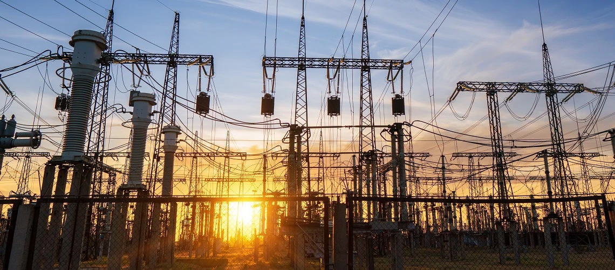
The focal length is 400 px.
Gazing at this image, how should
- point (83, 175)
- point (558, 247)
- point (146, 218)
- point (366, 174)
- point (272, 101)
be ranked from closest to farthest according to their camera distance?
1. point (83, 175)
2. point (146, 218)
3. point (272, 101)
4. point (366, 174)
5. point (558, 247)

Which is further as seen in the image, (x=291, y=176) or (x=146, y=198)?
(x=291, y=176)

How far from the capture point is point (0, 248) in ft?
109

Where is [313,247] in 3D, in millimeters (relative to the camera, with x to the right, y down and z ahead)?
(299, 5944, 21141)

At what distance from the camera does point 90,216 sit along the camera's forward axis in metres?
25.8

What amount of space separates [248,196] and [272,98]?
20.4m

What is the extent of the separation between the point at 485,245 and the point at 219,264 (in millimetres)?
42070

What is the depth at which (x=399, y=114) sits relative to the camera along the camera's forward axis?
26.4 metres

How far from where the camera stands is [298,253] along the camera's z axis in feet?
66.8

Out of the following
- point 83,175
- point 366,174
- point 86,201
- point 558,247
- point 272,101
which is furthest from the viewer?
point 558,247

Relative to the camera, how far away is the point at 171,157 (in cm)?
2542

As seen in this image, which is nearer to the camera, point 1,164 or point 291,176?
point 1,164

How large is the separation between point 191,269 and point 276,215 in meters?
6.62

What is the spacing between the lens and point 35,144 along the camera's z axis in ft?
57.6

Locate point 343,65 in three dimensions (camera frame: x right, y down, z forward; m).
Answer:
(2.43, -4.70, 27.14)

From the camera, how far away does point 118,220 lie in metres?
13.4

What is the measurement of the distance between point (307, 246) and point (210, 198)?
17.4 metres

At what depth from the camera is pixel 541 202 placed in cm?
698

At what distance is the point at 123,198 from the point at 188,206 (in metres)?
36.4

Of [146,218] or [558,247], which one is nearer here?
[146,218]

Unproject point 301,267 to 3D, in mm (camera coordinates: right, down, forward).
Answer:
(-387, 8266, 24969)

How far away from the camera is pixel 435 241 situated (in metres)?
55.6

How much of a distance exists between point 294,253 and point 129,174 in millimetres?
11565
